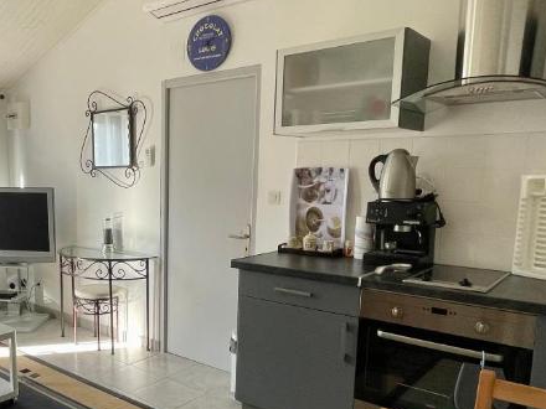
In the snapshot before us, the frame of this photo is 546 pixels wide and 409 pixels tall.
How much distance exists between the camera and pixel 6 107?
4.59m

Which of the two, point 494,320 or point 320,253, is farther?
point 320,253

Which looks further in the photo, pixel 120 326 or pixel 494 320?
pixel 120 326

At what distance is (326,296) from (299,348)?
294 mm

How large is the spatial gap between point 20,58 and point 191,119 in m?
1.86

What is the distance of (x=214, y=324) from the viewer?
3478mm

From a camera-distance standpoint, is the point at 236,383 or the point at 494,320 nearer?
the point at 494,320

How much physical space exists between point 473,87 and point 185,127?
178 centimetres

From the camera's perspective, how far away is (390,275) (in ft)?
7.80

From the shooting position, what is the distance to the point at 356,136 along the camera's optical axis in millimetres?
2963

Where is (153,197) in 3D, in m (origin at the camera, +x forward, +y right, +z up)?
(3.70, -0.88, 0.05)

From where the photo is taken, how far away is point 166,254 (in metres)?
3.66

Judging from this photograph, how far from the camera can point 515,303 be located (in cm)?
209

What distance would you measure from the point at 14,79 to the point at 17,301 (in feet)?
6.73

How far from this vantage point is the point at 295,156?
10.3ft

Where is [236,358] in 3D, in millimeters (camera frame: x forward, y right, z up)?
(2733, -211, -816)

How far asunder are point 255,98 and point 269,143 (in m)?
0.30

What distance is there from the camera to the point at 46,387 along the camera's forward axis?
2897 millimetres

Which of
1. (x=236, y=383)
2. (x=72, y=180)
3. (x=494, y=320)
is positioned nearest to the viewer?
(x=494, y=320)

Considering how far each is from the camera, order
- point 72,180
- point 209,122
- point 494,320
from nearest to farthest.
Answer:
point 494,320 → point 209,122 → point 72,180

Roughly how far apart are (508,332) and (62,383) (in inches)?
93.3

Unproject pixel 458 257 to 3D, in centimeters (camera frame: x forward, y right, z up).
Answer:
(274, 81, -26)

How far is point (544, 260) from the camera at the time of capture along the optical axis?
8.14 feet
